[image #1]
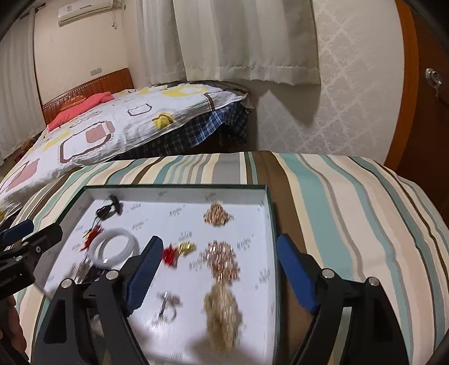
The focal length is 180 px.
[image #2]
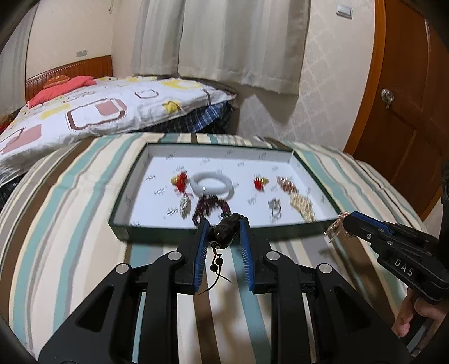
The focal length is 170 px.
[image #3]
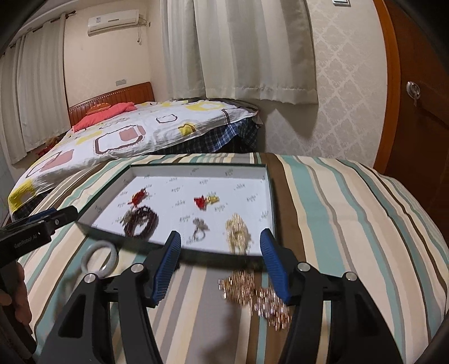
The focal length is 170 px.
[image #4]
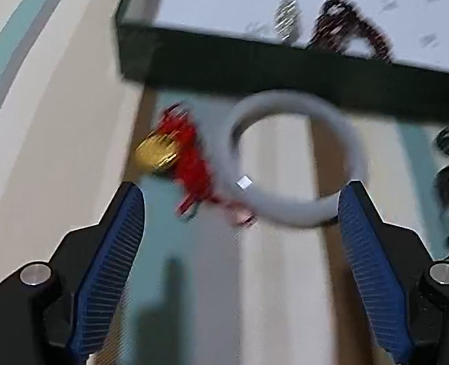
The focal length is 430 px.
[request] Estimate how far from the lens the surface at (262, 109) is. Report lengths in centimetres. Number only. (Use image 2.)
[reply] 95.4
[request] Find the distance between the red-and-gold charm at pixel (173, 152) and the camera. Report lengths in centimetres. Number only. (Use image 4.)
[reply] 17.3
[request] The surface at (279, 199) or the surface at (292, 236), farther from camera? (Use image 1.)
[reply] surface at (279, 199)
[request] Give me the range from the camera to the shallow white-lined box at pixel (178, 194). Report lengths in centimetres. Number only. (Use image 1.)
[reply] 25.2
